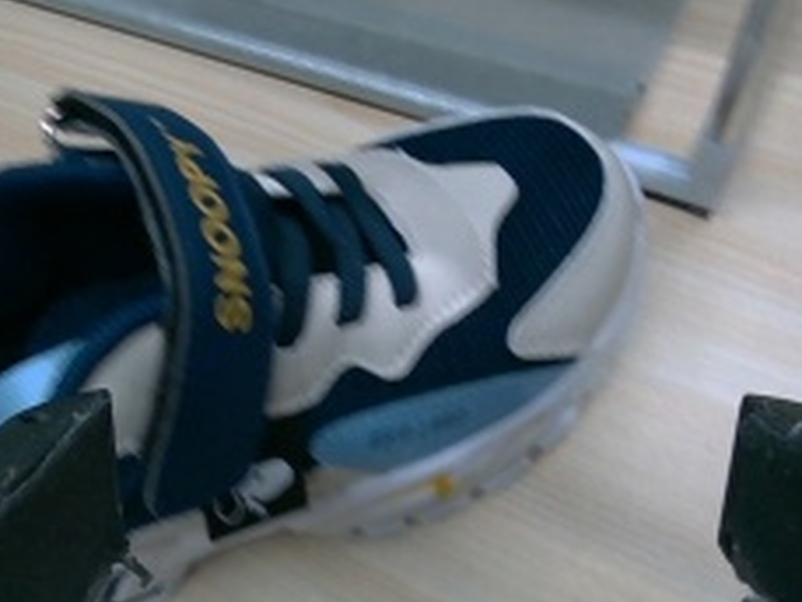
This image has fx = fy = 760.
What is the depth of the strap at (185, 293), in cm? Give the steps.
Real size ≈ 7.4 cm
Endpoints: (143, 105), (228, 484)
Size in the image = √((228 − 143)² + (484 − 105)²) = 388 px
Distance from the camera = focal length × real size / size in the image = 760 × 7.4 / 388 = 14.5 cm
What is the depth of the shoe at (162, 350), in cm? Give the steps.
Real size ≈ 9.5 cm
Endpoints: (68, 94), (234, 544)
Size in the image = √((234 − 68)² + (544 − 94)²) = 480 px
Distance from the camera = focal length × real size / size in the image = 760 × 9.5 / 480 = 15.0 cm
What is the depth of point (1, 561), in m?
0.068
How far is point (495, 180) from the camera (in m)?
0.182
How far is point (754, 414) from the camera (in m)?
0.089
